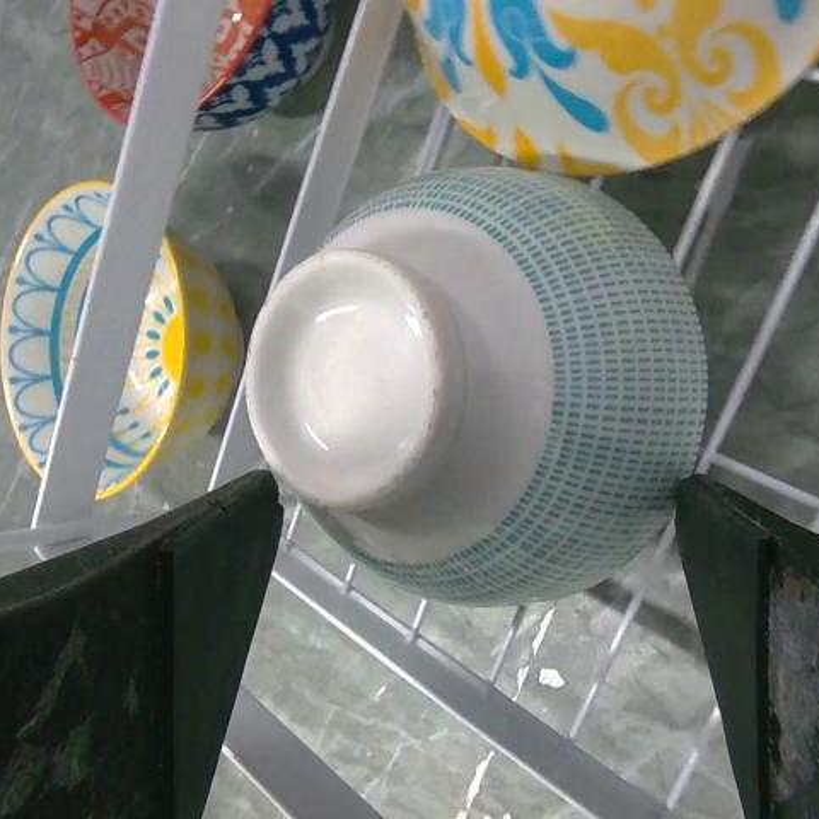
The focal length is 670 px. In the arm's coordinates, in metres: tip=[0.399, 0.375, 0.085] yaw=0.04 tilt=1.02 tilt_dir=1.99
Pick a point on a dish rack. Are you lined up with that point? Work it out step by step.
Dish rack: pixel (263, 749)
Where the gripper would land if lowered straight down: (488, 480)
Gap right in the picture ~ -0.034 m
Gap up in the picture ~ -0.055 m
Picture right, in the arm's axes = (cos(yaw), sin(yaw)) = (cos(0.04), sin(0.04)) = (0.999, 0.040)
Picture up, in the arm's axes = (-sin(yaw), cos(yaw)) = (-0.040, 0.999)
Move = gap right * picture right + gap up * picture up = -0.034 * (0.999, 0.040) + (-0.055) * (-0.040, 0.999) = (-0.032, -0.056) m
Target = tip + move = (0.399, 0.375) + (-0.032, -0.056) = (0.367, 0.319) m
Length of the move = sqrt((-0.032)**2 + (-0.056)**2) = 0.064 m
Lined up (within 0.02 m)? 0.064 >= 0.02, so no
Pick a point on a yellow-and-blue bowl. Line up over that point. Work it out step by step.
Yellow-and-blue bowl: pixel (188, 354)
Where the gripper would land if lowered straight down: (488, 480)
Gap right in the picture ~ -0.130 m
Gap up in the picture ~ 0.036 m
Picture right, in the arm's axes = (cos(yaw), sin(yaw)) = (cos(0.04), sin(0.04)) = (0.999, 0.040)
Picture up, in the arm's axes = (-sin(yaw), cos(yaw)) = (-0.040, 0.999)
Move = gap right * picture right + gap up * picture up = -0.130 * (0.999, 0.040) + 0.036 * (-0.040, 0.999) = (-0.131, 0.031) m
Target = tip + move = (0.399, 0.375) + (-0.131, 0.031) = (0.268, 0.406) m
Length of the move = sqrt((-0.131)**2 + 0.031**2) = 0.135 m
Already lined up (within 0.02 m)? 0.135 >= 0.02, so no
